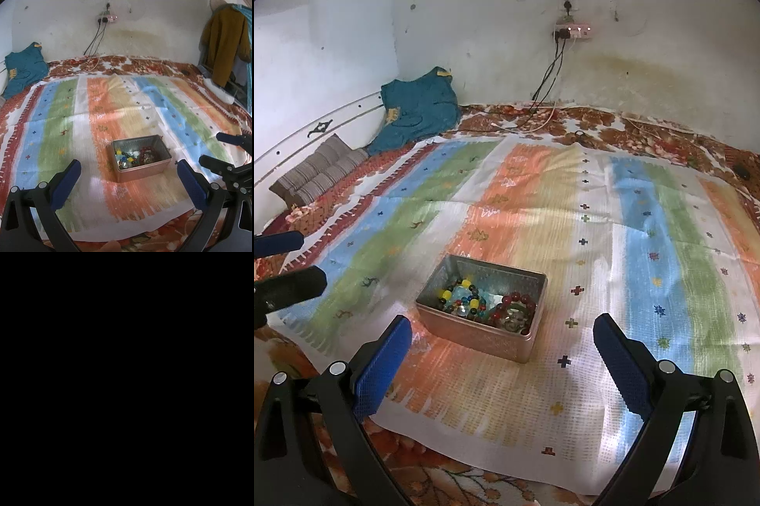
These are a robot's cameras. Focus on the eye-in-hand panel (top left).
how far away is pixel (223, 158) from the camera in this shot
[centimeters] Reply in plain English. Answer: Pixel (223, 158) has a depth from the camera of 36.3 cm.
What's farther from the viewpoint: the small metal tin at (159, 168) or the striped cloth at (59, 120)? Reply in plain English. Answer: Of the small metal tin at (159, 168) and the striped cloth at (59, 120), the one sitting further away is the striped cloth.
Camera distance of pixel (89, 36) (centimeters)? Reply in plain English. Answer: The distance between the lens and pixel (89, 36) is 80.5 cm.
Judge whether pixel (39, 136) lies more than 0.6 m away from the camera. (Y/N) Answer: N
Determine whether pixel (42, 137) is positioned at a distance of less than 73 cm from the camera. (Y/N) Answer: Y
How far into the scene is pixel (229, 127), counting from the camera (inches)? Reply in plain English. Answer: Pixel (229, 127) lies at roughly 20.9 in from the camera.
